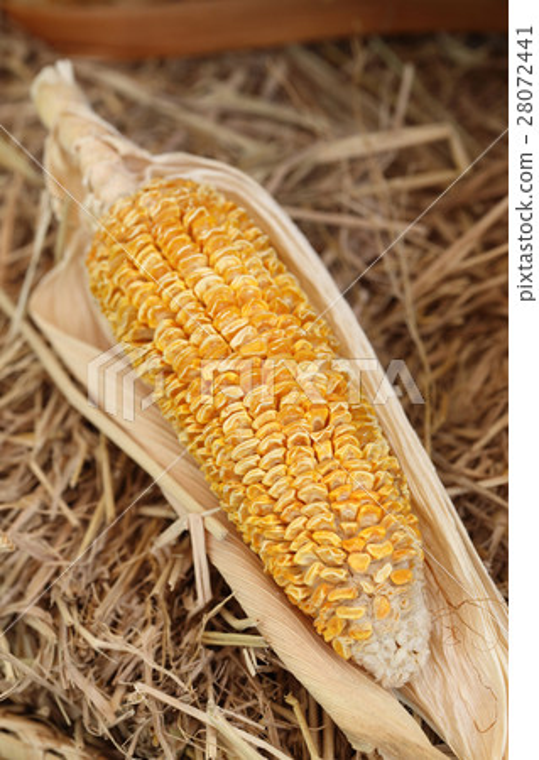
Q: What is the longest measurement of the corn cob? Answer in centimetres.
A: Roughly 15.5 centimetres
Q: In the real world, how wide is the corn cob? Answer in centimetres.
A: Roughly 4.7 centimetres
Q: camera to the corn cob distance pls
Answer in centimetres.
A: Roughly 35.9 centimetres
